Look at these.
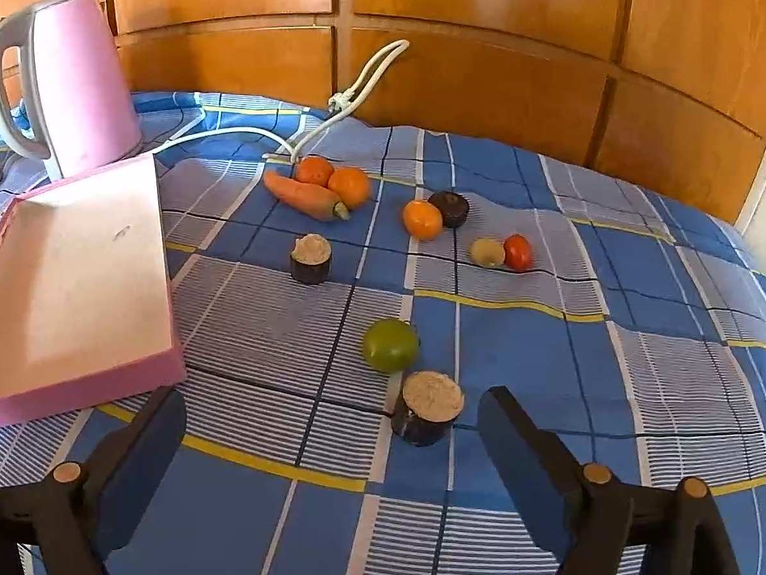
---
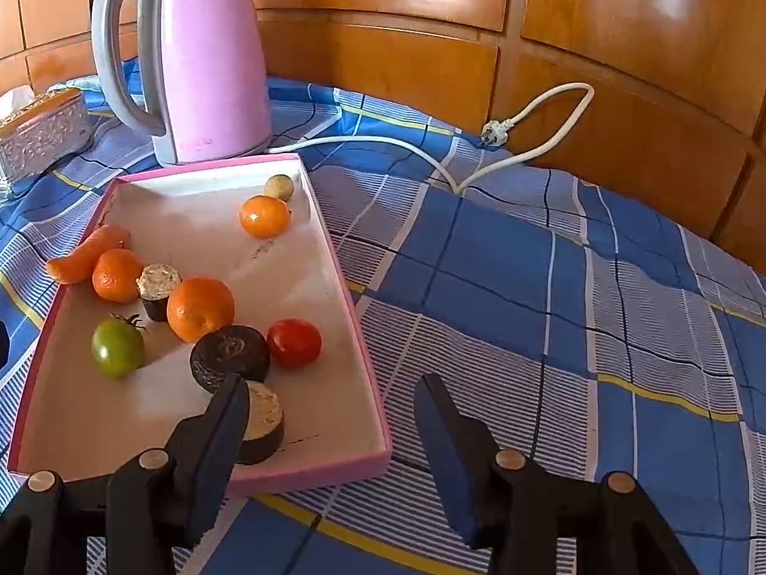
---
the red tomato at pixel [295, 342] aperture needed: 28 mm
